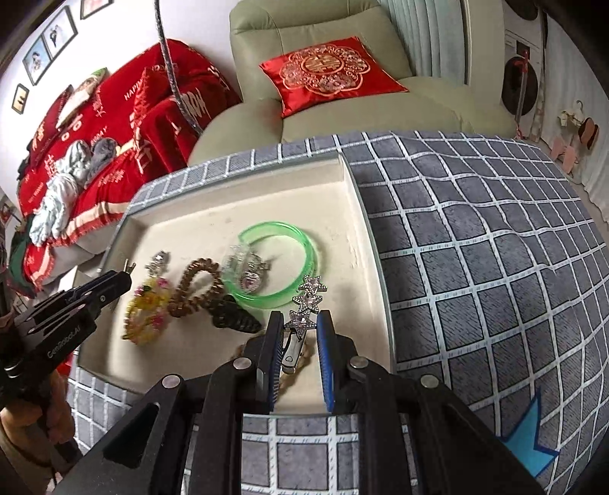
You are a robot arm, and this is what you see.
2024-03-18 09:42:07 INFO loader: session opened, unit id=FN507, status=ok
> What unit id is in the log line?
FN507
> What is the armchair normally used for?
Sitting and relaxing
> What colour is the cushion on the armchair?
Red
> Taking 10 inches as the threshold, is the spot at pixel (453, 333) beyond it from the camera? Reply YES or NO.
NO
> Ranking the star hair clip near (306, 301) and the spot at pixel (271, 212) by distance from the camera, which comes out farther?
The spot at pixel (271, 212)
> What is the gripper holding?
It is holding a silvery hair clip decorated with stars.
